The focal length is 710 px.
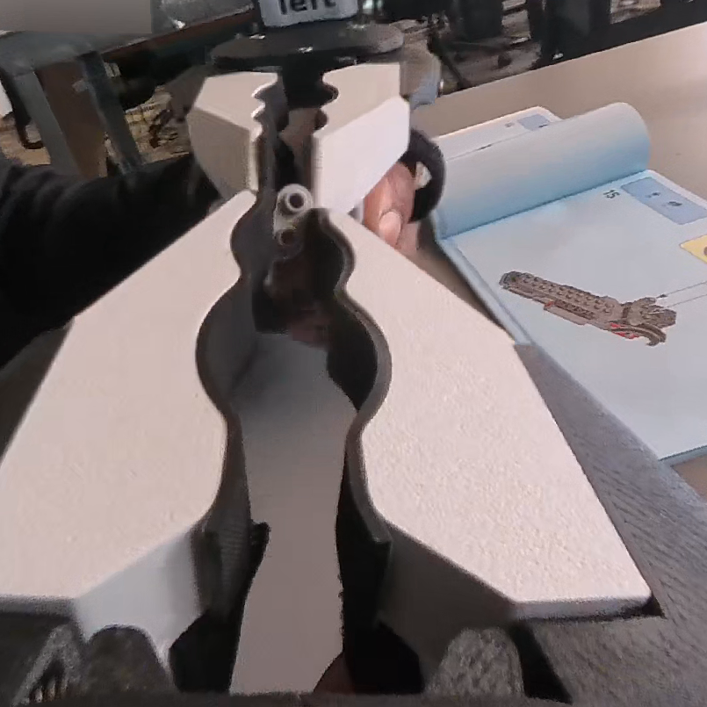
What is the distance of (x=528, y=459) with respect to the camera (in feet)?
0.271

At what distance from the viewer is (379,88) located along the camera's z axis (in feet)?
0.656

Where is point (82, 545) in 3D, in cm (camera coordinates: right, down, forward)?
(-2.7, 1.8, 6.9)

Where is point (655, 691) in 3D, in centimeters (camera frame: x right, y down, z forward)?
(2.4, 2.7, 6.5)

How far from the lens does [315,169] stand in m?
0.160

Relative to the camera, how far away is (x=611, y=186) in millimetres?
401

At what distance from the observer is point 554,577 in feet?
0.236

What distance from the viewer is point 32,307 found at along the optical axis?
16.09 inches

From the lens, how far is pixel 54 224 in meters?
0.402

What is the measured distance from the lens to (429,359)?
0.094 m

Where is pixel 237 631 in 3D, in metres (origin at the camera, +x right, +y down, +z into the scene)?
(-0.037, 0.083, 0.229)

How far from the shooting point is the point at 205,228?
11.6 centimetres
